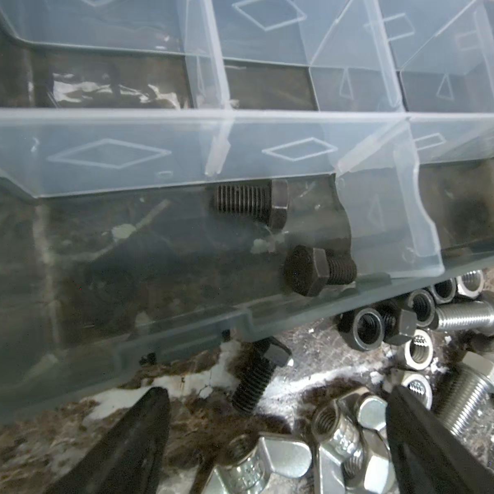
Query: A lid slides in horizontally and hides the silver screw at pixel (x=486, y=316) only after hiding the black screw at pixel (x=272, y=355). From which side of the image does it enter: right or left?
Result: Left.
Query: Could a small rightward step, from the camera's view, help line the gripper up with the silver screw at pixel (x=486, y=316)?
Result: Yes.
